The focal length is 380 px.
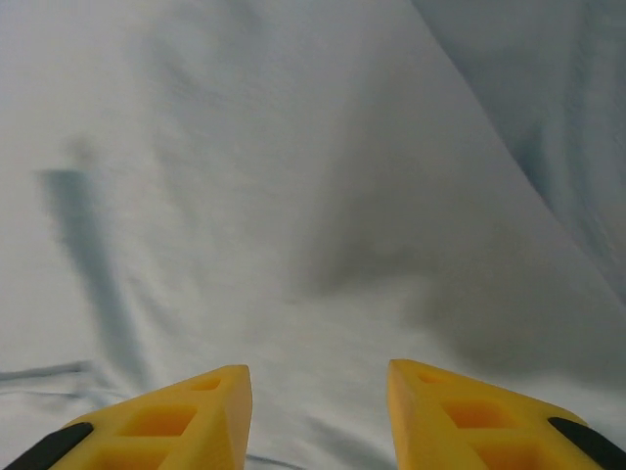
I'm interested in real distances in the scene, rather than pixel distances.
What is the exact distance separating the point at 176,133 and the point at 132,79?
0.106 feet

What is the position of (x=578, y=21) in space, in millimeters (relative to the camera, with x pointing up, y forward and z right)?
(53, 93, 65)

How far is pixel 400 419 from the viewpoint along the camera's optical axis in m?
0.082

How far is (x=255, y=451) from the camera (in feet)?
0.502

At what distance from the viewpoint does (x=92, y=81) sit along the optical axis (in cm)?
16.7

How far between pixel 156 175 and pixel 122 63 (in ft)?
0.161

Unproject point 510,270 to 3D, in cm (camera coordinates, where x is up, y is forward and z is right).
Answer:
(-1.0, 10.7, 5.5)

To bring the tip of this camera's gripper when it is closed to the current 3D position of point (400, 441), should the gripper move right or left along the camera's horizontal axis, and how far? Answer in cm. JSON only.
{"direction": "right", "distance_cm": 1.8}

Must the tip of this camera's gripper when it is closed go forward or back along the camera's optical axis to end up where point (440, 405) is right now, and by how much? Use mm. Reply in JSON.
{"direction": "back", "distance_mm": 24}

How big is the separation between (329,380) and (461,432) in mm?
80

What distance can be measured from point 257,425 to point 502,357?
9.7cm

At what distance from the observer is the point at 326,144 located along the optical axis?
0.410 ft

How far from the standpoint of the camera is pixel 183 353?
0.164 m

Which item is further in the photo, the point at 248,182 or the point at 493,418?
the point at 248,182

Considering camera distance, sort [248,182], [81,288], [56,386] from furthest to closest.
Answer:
[56,386], [81,288], [248,182]

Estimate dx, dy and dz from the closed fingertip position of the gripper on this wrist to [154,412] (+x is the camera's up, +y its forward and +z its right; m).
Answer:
(0.002, -0.022, -0.031)

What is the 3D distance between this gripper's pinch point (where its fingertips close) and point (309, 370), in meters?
0.047

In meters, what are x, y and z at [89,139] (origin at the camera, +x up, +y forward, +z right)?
(0.044, 0.173, -0.103)

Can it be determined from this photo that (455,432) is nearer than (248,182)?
Yes

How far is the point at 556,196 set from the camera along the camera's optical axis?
10.0cm

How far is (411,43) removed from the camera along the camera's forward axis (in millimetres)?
110

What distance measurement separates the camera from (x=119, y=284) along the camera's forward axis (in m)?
0.177

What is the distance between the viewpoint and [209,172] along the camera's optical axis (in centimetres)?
14.6

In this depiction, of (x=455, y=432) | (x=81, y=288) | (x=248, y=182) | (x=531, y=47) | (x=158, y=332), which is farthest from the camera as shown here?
(x=81, y=288)

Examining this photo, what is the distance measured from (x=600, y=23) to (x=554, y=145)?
0.029 m

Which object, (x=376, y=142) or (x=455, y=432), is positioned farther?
(x=376, y=142)

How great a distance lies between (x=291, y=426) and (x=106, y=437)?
3.76 inches
